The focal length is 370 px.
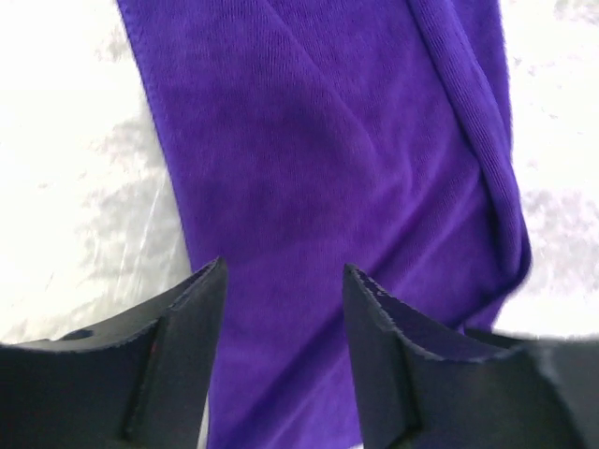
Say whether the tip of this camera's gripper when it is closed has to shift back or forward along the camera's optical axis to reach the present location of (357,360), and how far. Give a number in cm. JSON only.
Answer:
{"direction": "back", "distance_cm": 4.1}

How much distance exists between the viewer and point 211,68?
0.16 m

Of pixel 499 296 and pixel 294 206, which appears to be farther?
pixel 499 296

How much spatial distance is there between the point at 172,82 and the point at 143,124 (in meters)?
0.02

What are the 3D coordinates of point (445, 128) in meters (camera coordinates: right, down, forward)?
(0.090, -0.060, 0.223)

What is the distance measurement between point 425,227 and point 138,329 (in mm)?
200

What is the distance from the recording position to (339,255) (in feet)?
0.73

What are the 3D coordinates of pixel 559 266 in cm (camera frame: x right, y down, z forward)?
(24.4, 3.7, 33.9)

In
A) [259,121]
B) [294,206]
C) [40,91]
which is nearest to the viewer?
[40,91]

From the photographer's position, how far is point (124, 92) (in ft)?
0.50

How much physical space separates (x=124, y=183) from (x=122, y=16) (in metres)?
0.07

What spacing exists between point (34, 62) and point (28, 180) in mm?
46

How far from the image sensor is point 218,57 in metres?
0.16

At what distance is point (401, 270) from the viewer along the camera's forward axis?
23.9 centimetres

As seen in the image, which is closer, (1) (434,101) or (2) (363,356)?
(2) (363,356)

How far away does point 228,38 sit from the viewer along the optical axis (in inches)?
6.34

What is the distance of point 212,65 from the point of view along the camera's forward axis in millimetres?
162

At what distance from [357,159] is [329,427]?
19.9 cm

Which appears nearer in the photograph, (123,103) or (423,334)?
(423,334)

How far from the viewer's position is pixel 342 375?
259mm

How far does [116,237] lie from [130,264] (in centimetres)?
1.5

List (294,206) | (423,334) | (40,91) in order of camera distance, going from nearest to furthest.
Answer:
1. (423,334)
2. (40,91)
3. (294,206)

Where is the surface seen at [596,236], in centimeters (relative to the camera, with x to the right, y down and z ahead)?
(28.9, 0.9, 35.1)

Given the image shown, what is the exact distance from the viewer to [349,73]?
18.8 cm

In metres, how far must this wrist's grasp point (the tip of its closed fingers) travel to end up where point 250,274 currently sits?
0.06

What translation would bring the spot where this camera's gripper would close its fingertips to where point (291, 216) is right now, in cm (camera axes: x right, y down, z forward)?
(0.2, -2.3, 5.3)

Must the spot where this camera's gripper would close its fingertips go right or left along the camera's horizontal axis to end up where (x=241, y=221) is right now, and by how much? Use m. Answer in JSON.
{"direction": "left", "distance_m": 0.023}
